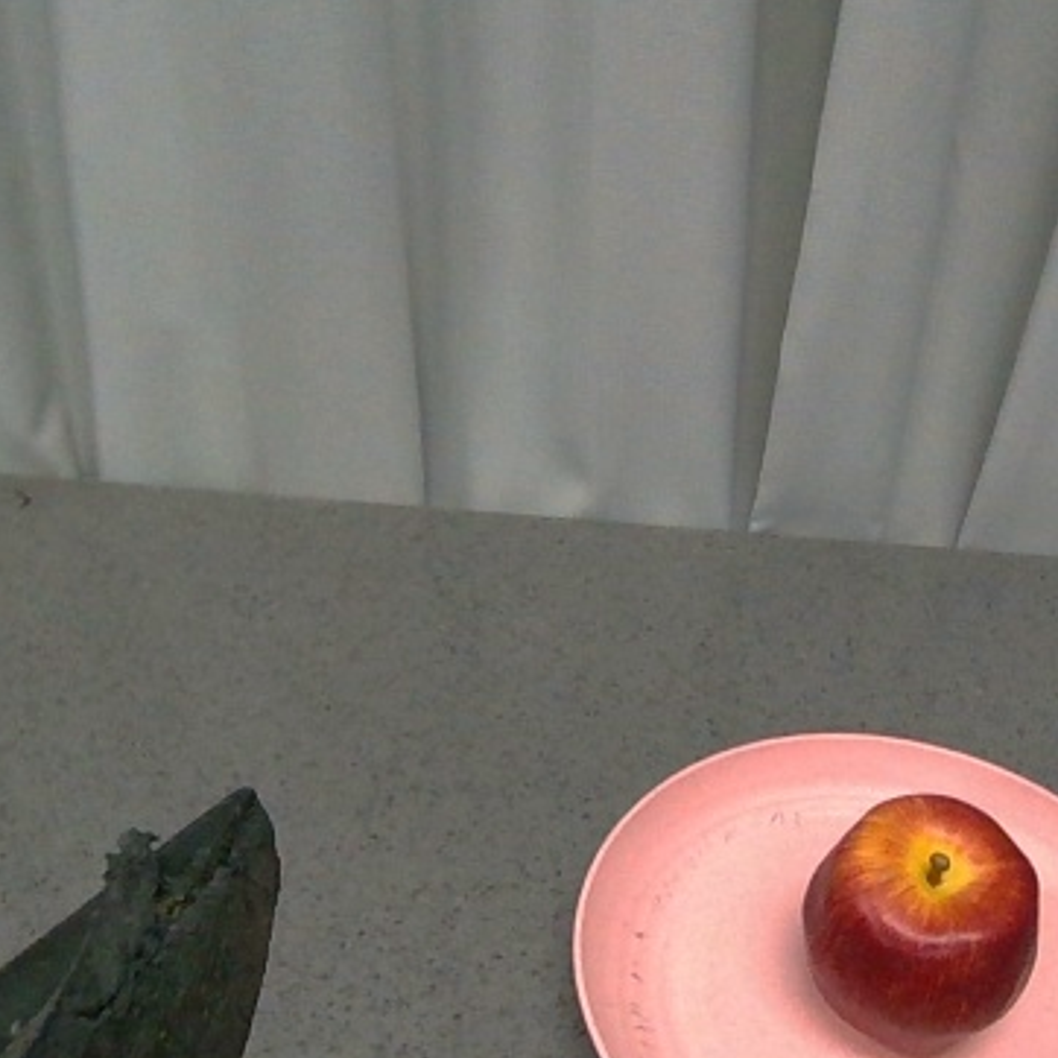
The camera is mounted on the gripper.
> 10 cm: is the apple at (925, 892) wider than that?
Nope
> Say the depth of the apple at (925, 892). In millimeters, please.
377 mm
